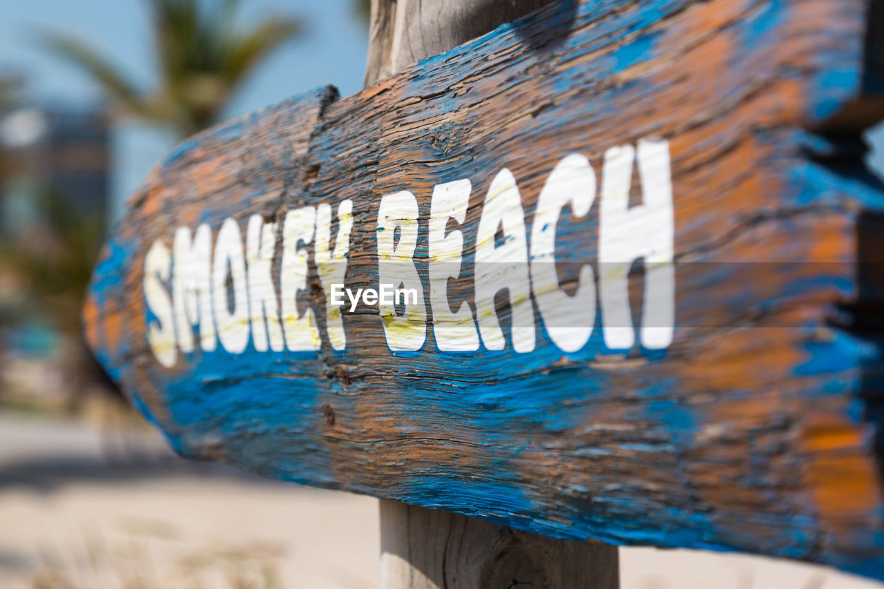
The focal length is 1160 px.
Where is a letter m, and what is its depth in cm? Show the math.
Pixel: (193, 287)
Edges: (189, 229), (193, 350)
Size in the image = √((193 − 189)² + (350 − 229)²) = 121 px
True size ≈ 9.0 cm
Depth = focal length × true size / size in the image = 1160 × 9.0 / 121 = 86.3 cm
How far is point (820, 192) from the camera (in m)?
0.516
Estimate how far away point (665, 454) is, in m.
0.562
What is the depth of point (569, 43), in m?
0.609
